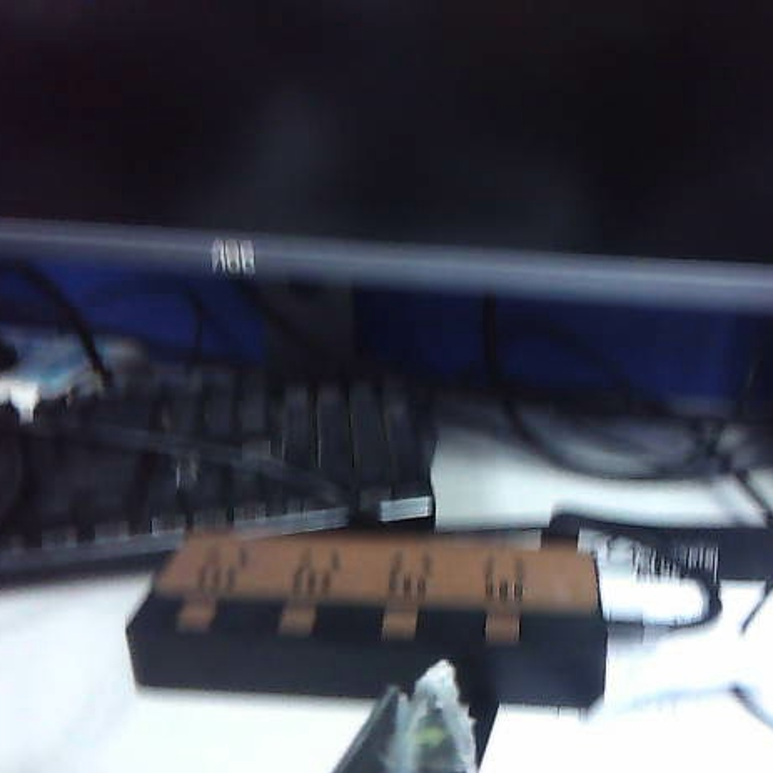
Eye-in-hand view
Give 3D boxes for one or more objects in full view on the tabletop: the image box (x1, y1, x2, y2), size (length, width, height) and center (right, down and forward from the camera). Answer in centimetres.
1. black and brown box: [129, 534, 606, 706]; [18.8, 6.8, 3.1]; [-0.3, 10.2, 33.4] cm

